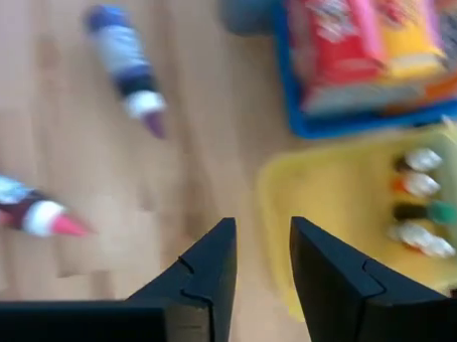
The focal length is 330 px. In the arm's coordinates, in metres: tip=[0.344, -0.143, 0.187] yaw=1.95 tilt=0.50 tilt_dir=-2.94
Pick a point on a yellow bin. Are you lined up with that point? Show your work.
Yellow bin: at (321, 191)
Going straight down, the gripper lands at: (229, 227)
Gap right in the picture ≈ 0.089 m
Gap up in the picture ≈ 0.034 m
Picture right, in the arm's axes = (cos(yaw), sin(yaw)) = (cos(1.95), sin(1.95)) = (-0.370, 0.929)
Picture up, in the arm's axes = (-sin(yaw), cos(yaw)) = (-0.929, -0.370)
Move = gap right × picture right + gap up × picture up = 0.089 × (-0.370, 0.929) + 0.034 × (-0.929, -0.370) = (-0.065, 0.070) m
Target = tip + move = (0.344, -0.143) + (-0.065, 0.070) = (0.279, -0.073) m
Length of the move = √((-0.065)² + 0.070²) = 0.096 m
Lined up (within 0.02 m)? 0.096 ≥ 0.02, so no
